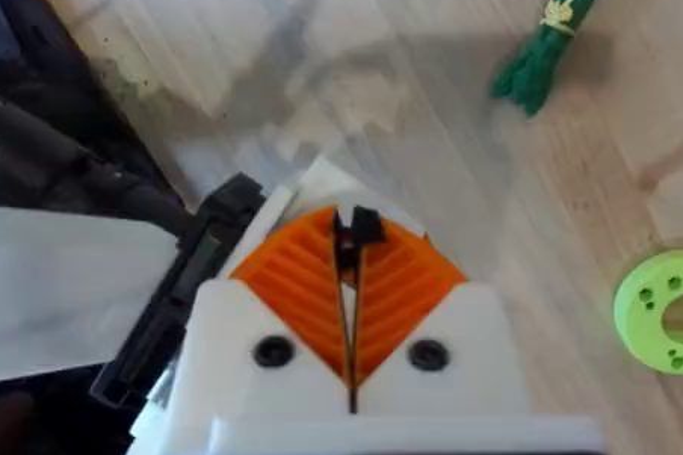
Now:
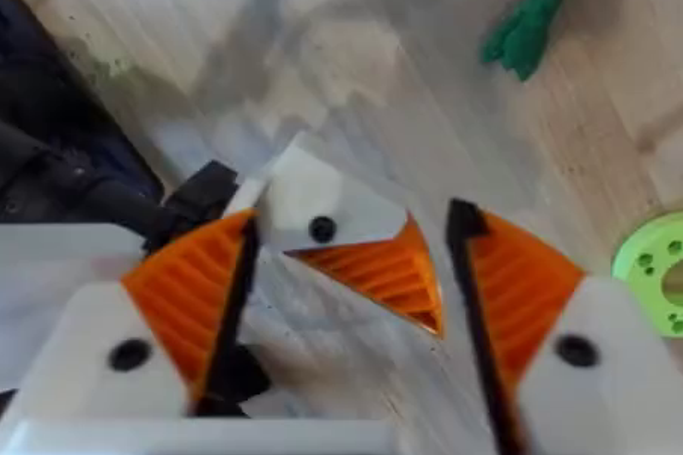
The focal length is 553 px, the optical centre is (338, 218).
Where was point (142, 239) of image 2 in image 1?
[176, 239]
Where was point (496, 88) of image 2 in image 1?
[504, 123]
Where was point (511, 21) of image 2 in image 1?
[520, 62]
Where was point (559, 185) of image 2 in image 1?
[563, 218]
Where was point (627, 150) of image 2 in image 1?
[629, 188]
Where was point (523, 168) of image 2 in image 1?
[528, 201]
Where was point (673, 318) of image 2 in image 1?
[672, 354]
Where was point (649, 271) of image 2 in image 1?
[649, 306]
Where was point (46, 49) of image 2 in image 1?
[80, 68]
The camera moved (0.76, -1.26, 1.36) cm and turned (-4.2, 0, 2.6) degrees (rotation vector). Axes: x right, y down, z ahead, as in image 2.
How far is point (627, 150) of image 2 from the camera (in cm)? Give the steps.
Same point in image 1: (629, 188)
Lens distortion: small
With the camera's turn undone = (629, 188) rotated by (4.2, 0, -2.6) degrees = (629, 134)
Parallax in y = 134 − 150 = -16 px
Pixels from centre = 134 − 218 = -84 px
Depth = (focal length × move down − pixels from centre × move ahead) ÷ parallax = (553 × (-1.26) − (-84) × 1.36) ÷ (-16) = (-696.78 − (-114.24)) ÷ (-16) = -582.54 ÷ (-16) = 36.4 cm
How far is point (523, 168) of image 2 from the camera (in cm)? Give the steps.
Same point in image 1: (528, 201)
Lens distortion: small
With the camera's turn undone = (528, 201) rotated by (4.2, 0, -2.6) degrees = (527, 152)
Parallax in y = 152 − 168 = -16 px
Pixels from centre = 152 − 218 = -66 px
Depth = (focal length × move down − pixels from centre × move ahead) ÷ parallax = (553 × (-1.26) − (-66) × 1.36) ÷ (-16) = (-696.78 − (-89.76)) ÷ (-16) = -607.02 ÷ (-16) = 37.9 cm
